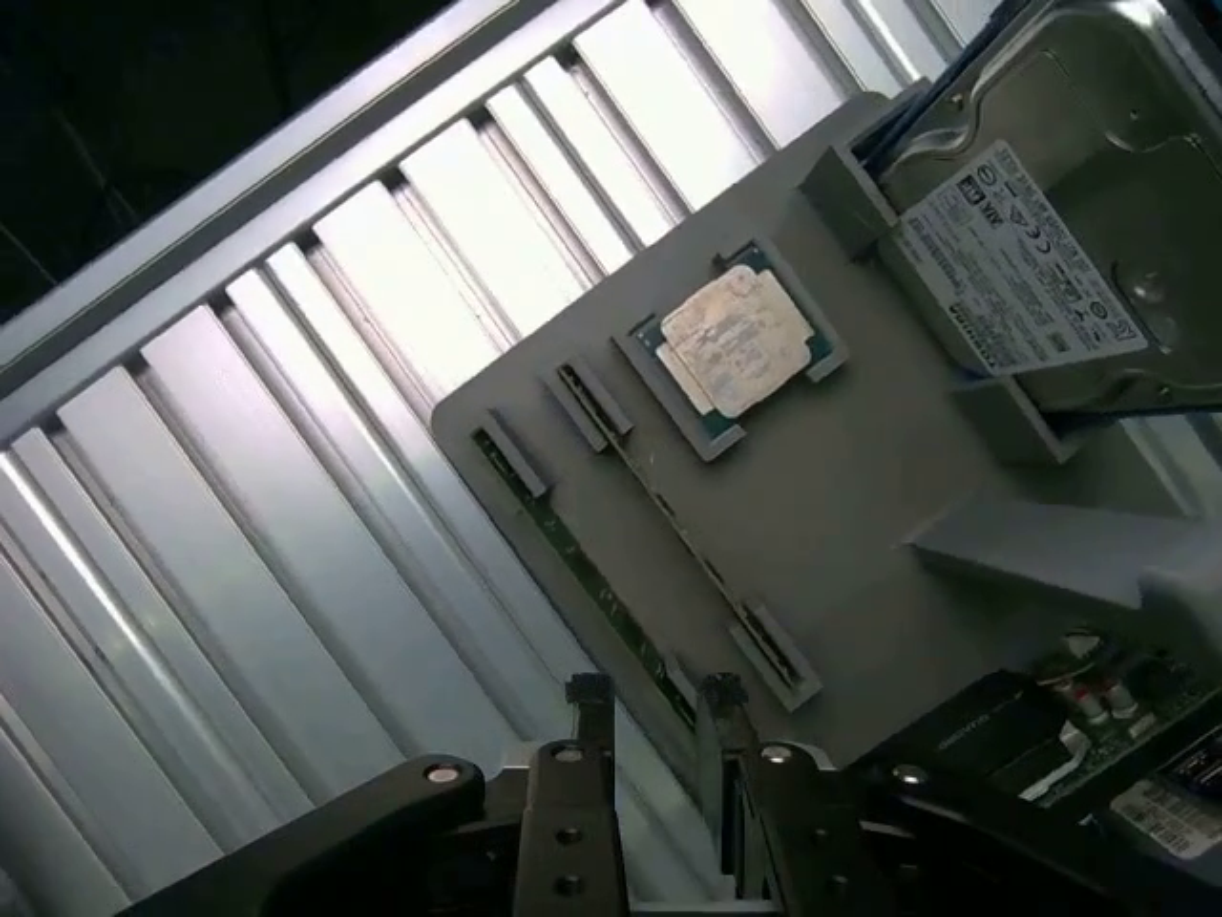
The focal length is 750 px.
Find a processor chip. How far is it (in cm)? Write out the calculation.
Location: (739, 335)
Edge pixels: (678, 385), (791, 300)
Apparent size = √((791 − 678)² + (385 − 300)²) = 141 px
Actual size ≈ 4.9 cm
Distance from the camera = focal length × actual size / apparent size = 750 × 4.9 / 141 = 26.1 cm
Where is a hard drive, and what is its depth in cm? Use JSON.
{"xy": [1051, 180], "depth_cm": 17.2}
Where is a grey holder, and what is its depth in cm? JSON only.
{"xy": [837, 186], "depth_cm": 24.8}
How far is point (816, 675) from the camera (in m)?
0.255
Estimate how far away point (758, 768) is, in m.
0.106
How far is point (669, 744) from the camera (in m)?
0.279
